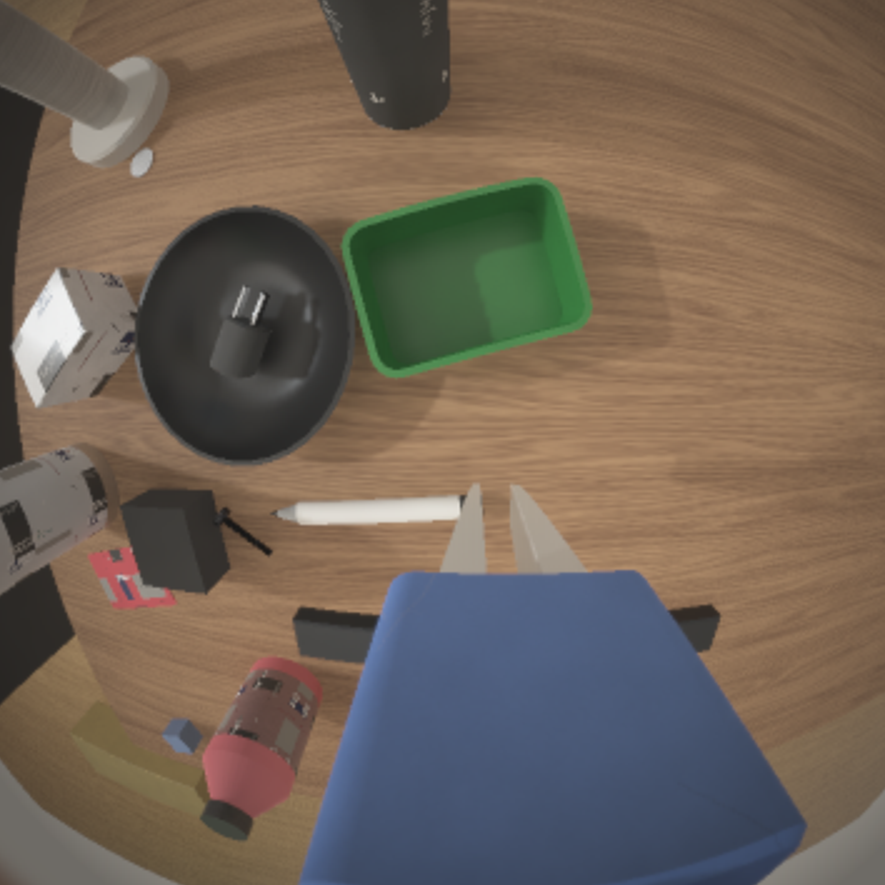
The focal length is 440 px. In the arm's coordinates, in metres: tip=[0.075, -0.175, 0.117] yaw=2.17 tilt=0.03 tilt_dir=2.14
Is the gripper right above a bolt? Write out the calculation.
Bolt: at (241, 531)
Going straight down, the gripper lands at: (482, 445)
Offset right in the picture ≈ -0.152 m
Offset up in the picture ≈ -0.059 m
Picture right, in the arm's axes = (cos(yaw), sin(yaw)) = (cos(2.17), sin(2.17)) = (-0.564, 0.826)
Picture up, in the arm's axes = (-sin(yaw), cos(yaw)) = (-0.826, -0.564)
Move = offset right * picture right + offset up * picture up = -0.152 * (-0.564, 0.826) + (-0.059) * (-0.826, -0.564) = (0.134, -0.092) m
Goal = tip + move = (0.075, -0.175) + (0.134, -0.092) = (0.209, -0.267) m
Distance to move = sqrt(0.134^2 + (-0.092)^2) = 0.163 m
Lined up (within 0.02 m)? 0.163 >= 0.02, so no
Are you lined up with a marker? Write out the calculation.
Marker: at (373, 511)
Going straight down, the gripper lands at: (482, 445)
Offset right in the picture ≈ -0.061 m
Offset up in the picture ≈ -0.036 m
Picture right, in the arm's axes = (cos(yaw), sin(yaw)) = (cos(2.17), sin(2.17)) = (-0.564, 0.826)
Picture up, in the arm's axes = (-sin(yaw), cos(yaw)) = (-0.826, -0.564)
Move = offset right * picture right + offset up * picture up = -0.061 * (-0.564, 0.826) + (-0.036) * (-0.826, -0.564) = (0.064, -0.030) m
Goal = tip + move = (0.075, -0.175) + (0.064, -0.030) = (0.139, -0.205) m
Distance to move = sqrt(0.064^2 + (-0.030)^2) = 0.071 m
Lined up (within 0.02 m)? 0.071 >= 0.02, so no
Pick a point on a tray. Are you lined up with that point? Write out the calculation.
Tray: at (466, 276)
Going straight down, the gripper lands at: (482, 445)
Offset right in the picture ≈ -0.011 m
Offset up in the picture ≈ 0.095 m
Picture right, in the arm's axes = (cos(yaw), sin(yaw)) = (cos(2.17), sin(2.17)) = (-0.564, 0.826)
Picture up, in the arm's axes = (-sin(yaw), cos(yaw)) = (-0.826, -0.564)
Move = offset right * picture right + offset up * picture up = -0.011 * (-0.564, 0.826) + 0.095 * (-0.826, -0.564) = (-0.072, -0.063) m
Goal = tip + move = (0.075, -0.175) + (-0.072, -0.063) = (0.003, -0.238) m
Distance to move = sqrt((-0.072)^2 + (-0.063)^2) = 0.096 m
Lined up (within 0.02 m)? 0.096 >= 0.02, so no
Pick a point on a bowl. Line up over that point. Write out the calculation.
Bowl: at (288, 353)
Going straight down, the gripper lands at: (482, 445)
Offset right in the picture ≈ -0.111 m
Offset up in the picture ≈ 0.052 m
Picture right, in the arm's axes = (cos(yaw), sin(yaw)) = (cos(2.17), sin(2.17)) = (-0.564, 0.826)
Picture up, in the arm's axes = (-sin(yaw), cos(yaw)) = (-0.826, -0.564)
Move = offset right * picture right + offset up * picture up = -0.111 * (-0.564, 0.826) + 0.052 * (-0.826, -0.564) = (0.020, -0.121) m
Goal = tip + move = (0.075, -0.175) + (0.020, -0.121) = (0.095, -0.296) m
Distance to move = sqrt(0.020^2 + (-0.121)^2) = 0.123 m
Lined up before the move (within 0.02 m)? 0.123 >= 0.02, so no
